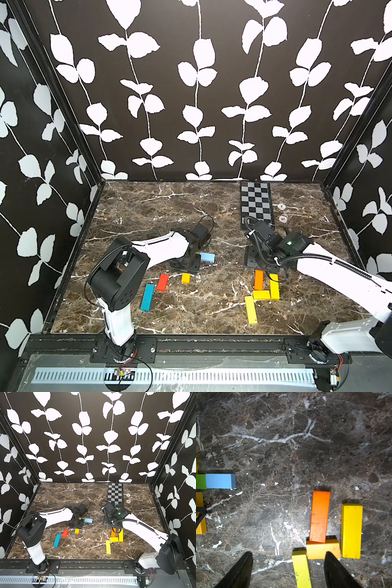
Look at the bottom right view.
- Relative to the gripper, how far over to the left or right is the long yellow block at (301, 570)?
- Right by 2.8 centimeters
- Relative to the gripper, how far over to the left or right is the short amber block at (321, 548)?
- Right by 6.3 centimeters
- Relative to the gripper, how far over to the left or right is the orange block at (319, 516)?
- Right by 5.8 centimeters
